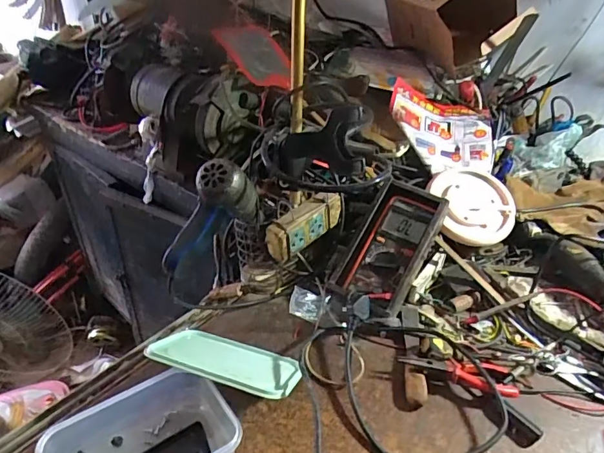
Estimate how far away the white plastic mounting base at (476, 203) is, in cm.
80.1
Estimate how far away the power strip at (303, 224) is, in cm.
69.0
